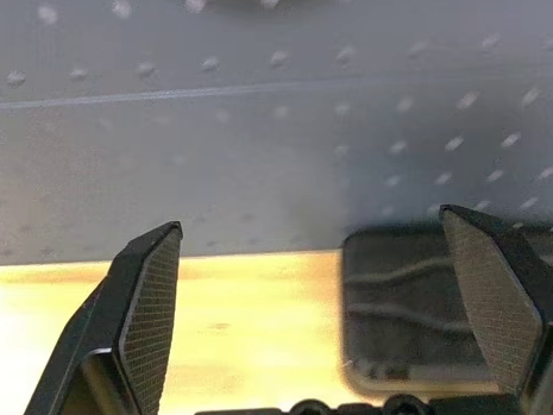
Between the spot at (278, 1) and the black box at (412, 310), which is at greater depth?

The black box at (412, 310) is deeper.

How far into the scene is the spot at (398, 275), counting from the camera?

I'd estimate 10.2 inches.

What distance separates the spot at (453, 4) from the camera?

I'd estimate 8.1 inches.

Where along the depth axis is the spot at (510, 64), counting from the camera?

It's about 9.2 inches away.

